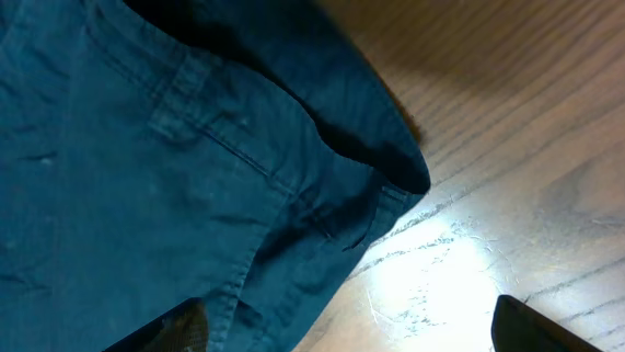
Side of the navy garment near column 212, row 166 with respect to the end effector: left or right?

left

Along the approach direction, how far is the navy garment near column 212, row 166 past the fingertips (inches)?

4.3 inches

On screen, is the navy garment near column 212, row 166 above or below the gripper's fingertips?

above

